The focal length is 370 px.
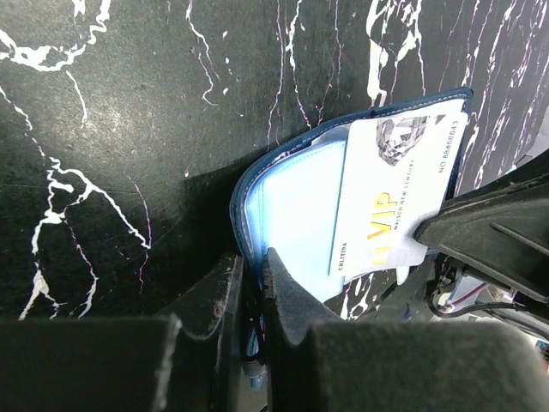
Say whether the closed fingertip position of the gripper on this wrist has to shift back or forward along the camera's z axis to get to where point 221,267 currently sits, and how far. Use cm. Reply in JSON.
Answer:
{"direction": "back", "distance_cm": 3.0}

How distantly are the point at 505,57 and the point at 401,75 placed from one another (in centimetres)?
19.6

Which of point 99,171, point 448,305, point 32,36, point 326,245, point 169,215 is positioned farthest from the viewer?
point 448,305

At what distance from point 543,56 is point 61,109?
52.4 centimetres

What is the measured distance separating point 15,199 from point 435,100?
16.4 centimetres

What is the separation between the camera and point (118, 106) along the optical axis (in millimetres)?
95

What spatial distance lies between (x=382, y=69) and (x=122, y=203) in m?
0.143

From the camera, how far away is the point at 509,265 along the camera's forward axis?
201mm

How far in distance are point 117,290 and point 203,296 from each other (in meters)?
0.038

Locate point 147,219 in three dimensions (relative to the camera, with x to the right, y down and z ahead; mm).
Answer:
(-40, 4, 114)

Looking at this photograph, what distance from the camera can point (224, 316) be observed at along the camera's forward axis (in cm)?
8.0

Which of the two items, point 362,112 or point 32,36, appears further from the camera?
point 362,112

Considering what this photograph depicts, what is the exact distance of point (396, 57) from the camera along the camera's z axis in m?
0.193

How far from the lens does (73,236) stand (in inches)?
3.85

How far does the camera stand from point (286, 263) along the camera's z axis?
0.526ft

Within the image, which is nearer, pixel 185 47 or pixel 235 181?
pixel 185 47

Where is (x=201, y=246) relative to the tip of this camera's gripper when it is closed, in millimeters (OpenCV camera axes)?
(-18, -4, -14)

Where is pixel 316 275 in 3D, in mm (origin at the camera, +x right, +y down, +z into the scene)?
(20, 34, 180)

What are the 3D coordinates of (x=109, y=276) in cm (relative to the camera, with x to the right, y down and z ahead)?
(-5.0, 2.2, 11.0)

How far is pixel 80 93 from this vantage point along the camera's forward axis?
0.087 metres

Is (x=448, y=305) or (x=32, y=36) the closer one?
(x=32, y=36)

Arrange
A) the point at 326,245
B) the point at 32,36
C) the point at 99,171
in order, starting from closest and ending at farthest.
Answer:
the point at 32,36, the point at 99,171, the point at 326,245

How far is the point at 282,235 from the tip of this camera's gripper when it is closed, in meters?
0.015

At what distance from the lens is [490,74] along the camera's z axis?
31.5cm

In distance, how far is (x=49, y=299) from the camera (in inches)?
3.89

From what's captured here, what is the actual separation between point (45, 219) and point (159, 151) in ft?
0.117

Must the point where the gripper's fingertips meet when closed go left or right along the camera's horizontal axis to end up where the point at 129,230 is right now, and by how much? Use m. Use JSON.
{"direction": "left", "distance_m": 0.035}
